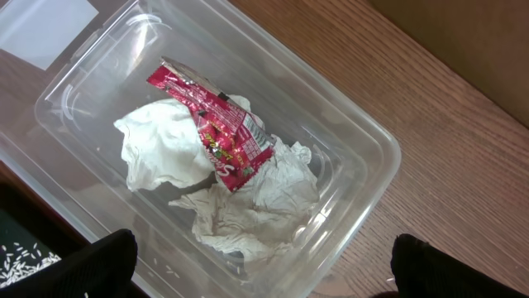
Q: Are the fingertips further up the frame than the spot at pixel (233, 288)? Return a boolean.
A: True
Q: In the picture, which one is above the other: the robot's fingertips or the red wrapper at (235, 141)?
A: The red wrapper at (235, 141)
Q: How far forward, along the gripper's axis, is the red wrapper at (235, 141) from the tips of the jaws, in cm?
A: 15.5 cm
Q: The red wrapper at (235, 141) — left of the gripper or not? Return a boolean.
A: True
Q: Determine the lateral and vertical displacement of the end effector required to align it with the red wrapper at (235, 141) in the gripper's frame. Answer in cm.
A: Left 2.6 cm, then down 3.0 cm
